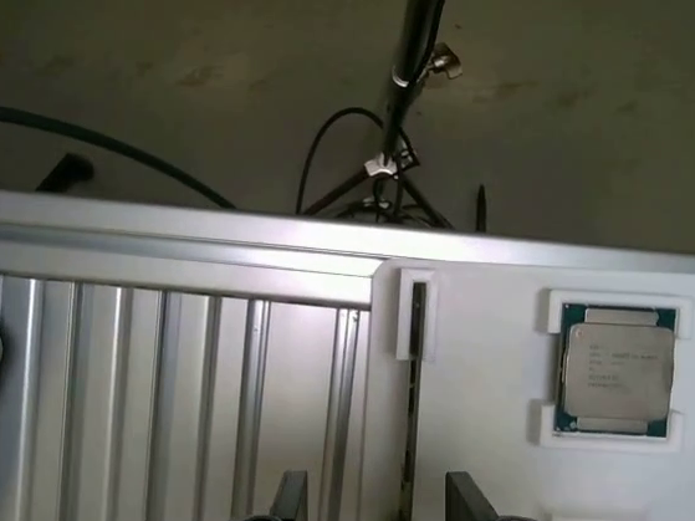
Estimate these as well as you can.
> Report the depth value at the square processor @ (618,348). No need to be exact.
approximately 19 centimetres
> Planning a pinch grasp: is the square processor @ (618,348) narrower than the 7.2 centimetres finger gap? (Y/N)
Y
